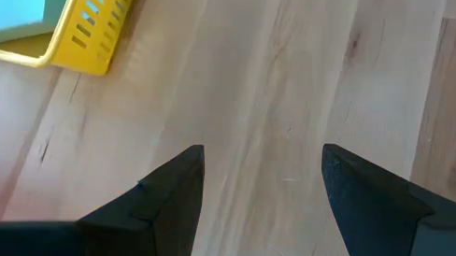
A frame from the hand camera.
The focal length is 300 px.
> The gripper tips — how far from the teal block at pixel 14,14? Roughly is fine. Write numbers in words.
One hundred ninety-four millimetres.
